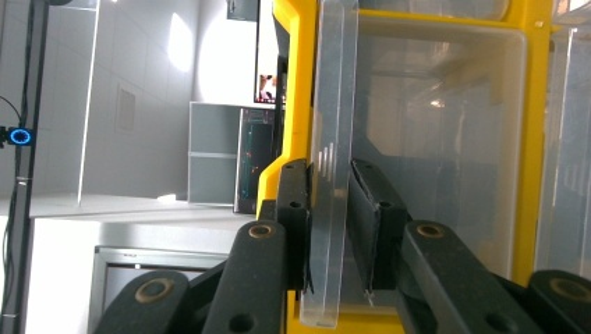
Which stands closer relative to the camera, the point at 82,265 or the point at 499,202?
the point at 499,202

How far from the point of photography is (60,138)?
1932mm

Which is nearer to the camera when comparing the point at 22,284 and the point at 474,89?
the point at 474,89

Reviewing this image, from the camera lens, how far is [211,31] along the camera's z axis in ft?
12.393

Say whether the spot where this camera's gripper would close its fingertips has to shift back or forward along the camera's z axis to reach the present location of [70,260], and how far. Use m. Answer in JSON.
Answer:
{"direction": "forward", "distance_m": 1.161}

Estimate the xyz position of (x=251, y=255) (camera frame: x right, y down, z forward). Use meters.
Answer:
(-0.009, 0.018, 0.062)

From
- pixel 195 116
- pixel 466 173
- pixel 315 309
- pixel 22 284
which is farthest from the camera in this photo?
pixel 195 116

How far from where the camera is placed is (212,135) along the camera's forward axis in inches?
76.25

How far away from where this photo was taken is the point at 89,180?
7.224 feet

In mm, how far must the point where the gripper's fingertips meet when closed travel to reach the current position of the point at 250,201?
1630

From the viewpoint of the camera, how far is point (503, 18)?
106 mm

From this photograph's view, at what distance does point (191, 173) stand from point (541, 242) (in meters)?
2.034

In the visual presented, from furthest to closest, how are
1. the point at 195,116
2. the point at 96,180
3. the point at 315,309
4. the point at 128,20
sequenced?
1. the point at 128,20
2. the point at 96,180
3. the point at 195,116
4. the point at 315,309

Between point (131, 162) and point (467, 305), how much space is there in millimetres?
3012

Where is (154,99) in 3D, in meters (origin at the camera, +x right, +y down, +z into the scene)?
(-1.399, -0.666, 2.963)

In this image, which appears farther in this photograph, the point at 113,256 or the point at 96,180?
the point at 96,180

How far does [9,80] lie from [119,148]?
903 mm

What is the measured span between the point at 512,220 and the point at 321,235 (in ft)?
0.210

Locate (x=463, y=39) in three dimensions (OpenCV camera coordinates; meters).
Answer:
(0.057, -0.044, 0.103)

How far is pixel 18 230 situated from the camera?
122.6 centimetres

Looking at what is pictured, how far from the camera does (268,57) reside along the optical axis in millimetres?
1666

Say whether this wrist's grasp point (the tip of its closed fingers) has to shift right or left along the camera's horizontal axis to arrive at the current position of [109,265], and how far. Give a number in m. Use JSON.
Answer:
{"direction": "left", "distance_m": 0.800}

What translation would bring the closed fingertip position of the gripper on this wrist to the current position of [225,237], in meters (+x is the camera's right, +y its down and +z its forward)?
(-0.320, 0.300, 1.208)

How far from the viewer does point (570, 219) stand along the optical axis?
0.310 feet

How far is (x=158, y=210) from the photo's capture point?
1.704 meters

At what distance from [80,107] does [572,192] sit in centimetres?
256.0

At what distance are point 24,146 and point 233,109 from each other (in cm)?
102.8
